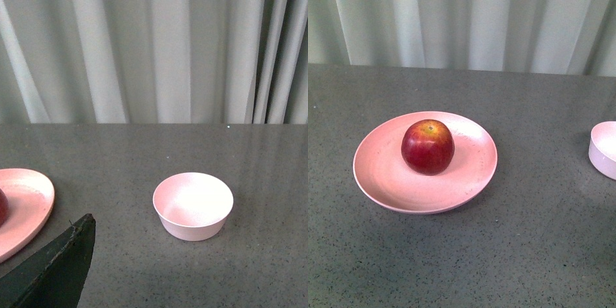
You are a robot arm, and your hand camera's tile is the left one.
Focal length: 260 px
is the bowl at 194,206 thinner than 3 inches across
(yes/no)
No.
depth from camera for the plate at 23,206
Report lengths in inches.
About 17.3 inches.
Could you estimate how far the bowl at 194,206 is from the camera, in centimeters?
About 44.8 centimeters.
